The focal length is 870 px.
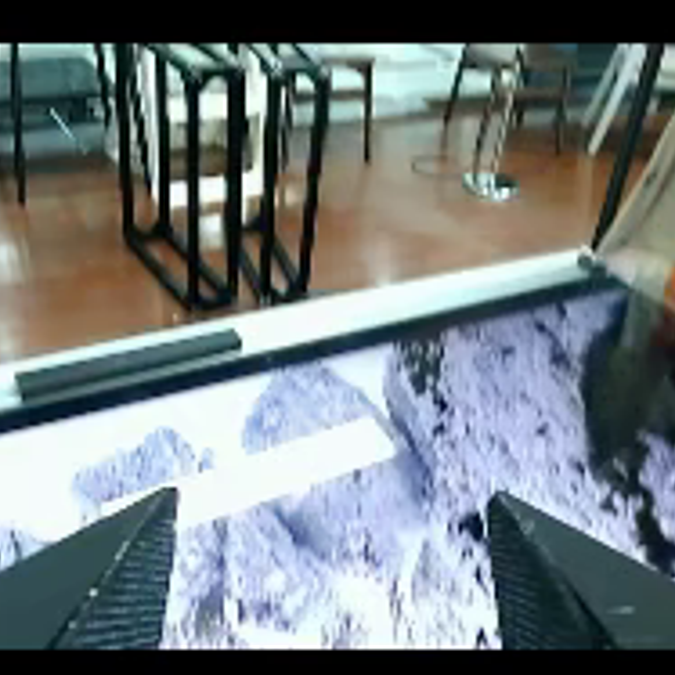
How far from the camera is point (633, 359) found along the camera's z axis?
0.966 m

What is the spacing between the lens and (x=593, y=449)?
82.4 cm

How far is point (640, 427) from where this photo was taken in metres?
0.860

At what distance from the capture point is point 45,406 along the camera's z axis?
2.629 feet

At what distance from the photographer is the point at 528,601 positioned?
0.113m

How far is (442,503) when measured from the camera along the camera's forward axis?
0.740 meters

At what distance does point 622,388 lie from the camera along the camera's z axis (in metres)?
0.916
